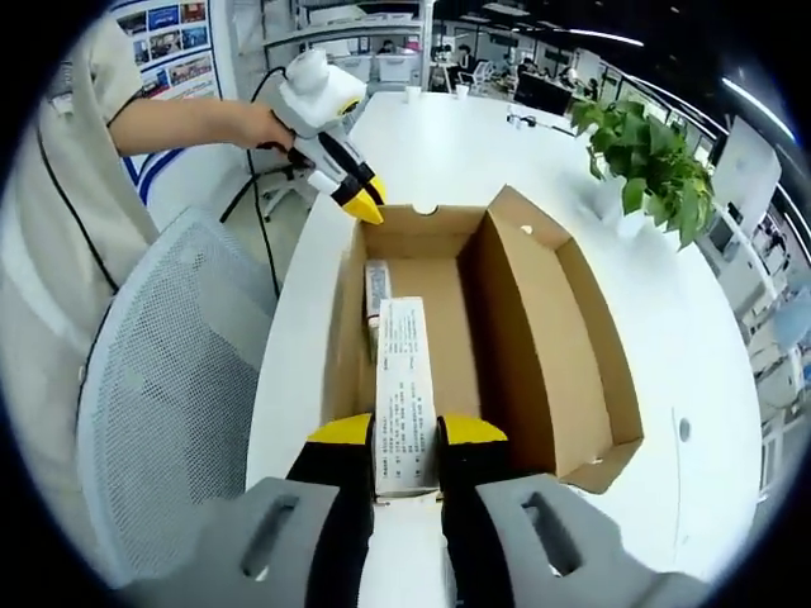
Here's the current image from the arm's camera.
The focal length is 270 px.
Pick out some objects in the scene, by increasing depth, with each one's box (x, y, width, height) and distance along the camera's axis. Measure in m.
- brown cardboard box: [323, 186, 319, 307], 0.212 m
- small white box: [365, 260, 27, 102], 0.299 m
- white paper cup: [406, 86, 15, 18], 0.899 m

